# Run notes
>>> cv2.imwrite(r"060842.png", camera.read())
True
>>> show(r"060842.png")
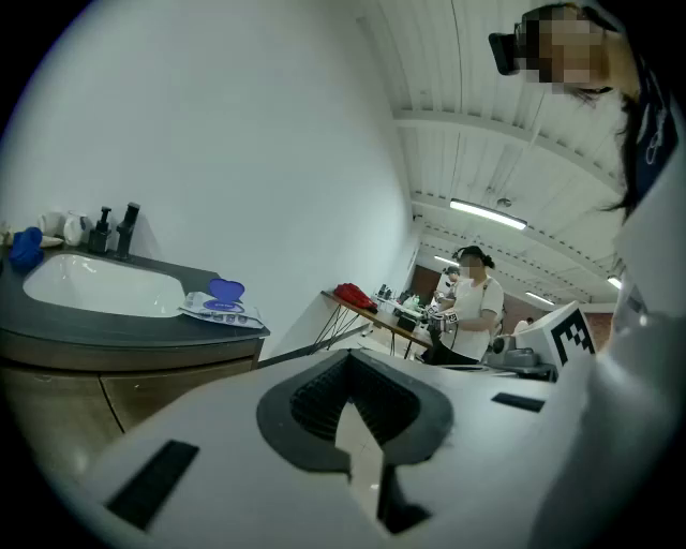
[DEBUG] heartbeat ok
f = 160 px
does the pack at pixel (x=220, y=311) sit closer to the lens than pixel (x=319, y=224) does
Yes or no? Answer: yes
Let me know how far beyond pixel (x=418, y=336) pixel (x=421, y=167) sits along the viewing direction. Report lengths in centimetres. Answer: 105.1 cm
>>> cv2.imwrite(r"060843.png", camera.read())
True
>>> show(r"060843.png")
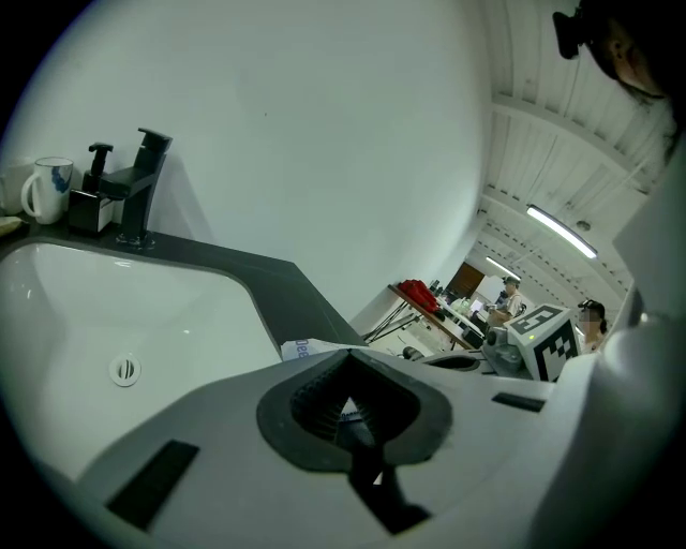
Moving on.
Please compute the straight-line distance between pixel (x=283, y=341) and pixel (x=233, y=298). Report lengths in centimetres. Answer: 12.4 cm
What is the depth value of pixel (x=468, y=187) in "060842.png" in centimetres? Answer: 207.1 cm
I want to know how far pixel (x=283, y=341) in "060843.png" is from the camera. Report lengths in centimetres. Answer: 21.5 cm
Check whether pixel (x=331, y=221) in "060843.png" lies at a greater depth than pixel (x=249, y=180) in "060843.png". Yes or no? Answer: yes
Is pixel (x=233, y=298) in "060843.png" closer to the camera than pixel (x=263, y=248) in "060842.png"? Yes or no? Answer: yes
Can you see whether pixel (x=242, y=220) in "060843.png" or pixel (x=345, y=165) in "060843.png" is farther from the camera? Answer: pixel (x=345, y=165) in "060843.png"
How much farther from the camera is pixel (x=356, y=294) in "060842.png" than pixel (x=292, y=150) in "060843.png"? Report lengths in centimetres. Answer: 120.5 cm
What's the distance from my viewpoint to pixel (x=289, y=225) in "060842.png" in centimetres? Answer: 91.8 cm
